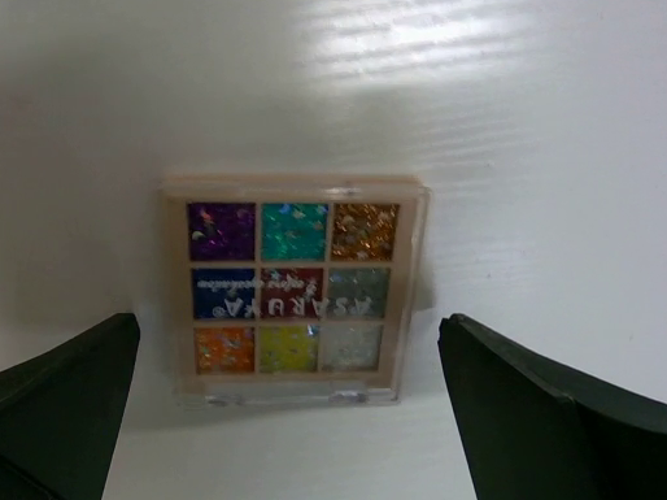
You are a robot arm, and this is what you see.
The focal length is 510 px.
Prompt: In a straight line, how far is the square glitter palette at <293, 269> from the fingertips?
Response: 1.6 centimetres

